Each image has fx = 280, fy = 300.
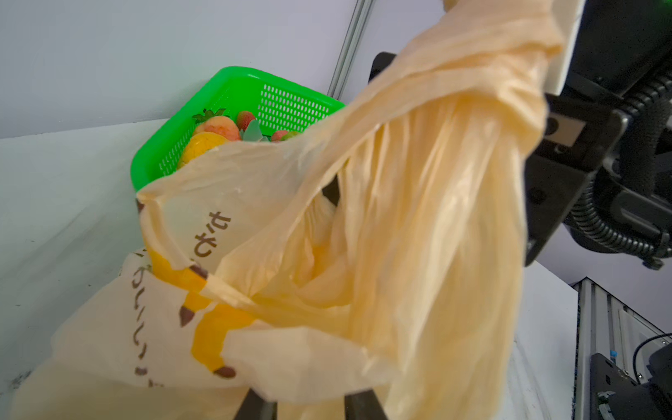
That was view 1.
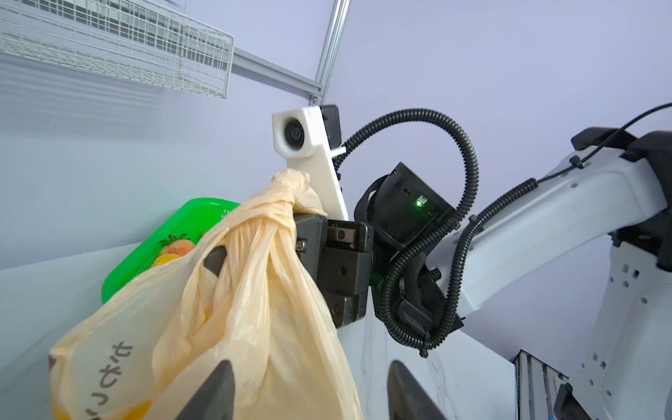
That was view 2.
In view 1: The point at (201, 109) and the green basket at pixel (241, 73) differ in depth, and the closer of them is the point at (201, 109).
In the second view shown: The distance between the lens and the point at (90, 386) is 11.4 centimetres.
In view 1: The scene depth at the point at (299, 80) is 71.0 centimetres.
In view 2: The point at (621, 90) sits 55.4 centimetres from the camera.
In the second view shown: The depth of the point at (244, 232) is 12.9 centimetres.
